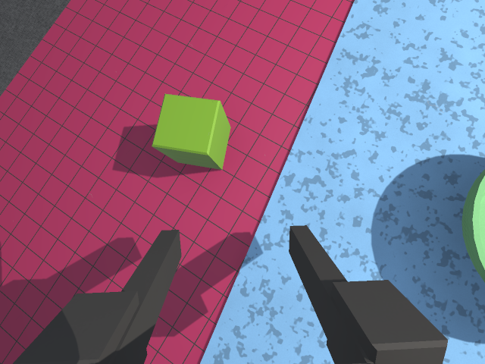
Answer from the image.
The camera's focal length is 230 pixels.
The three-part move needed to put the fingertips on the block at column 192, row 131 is 2.6 centimetres left, 6.4 centimetres up and 2.1 centimetres forward.
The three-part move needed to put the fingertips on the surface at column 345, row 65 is 9.0 centimetres right, 11.4 centimetres up and 7.2 centimetres forward.
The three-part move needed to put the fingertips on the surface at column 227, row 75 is 0.5 centimetres left, 10.9 centimetres up and 8.7 centimetres forward.
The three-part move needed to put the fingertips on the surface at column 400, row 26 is 13.5 centimetres right, 14.5 centimetres up and 7.8 centimetres forward.
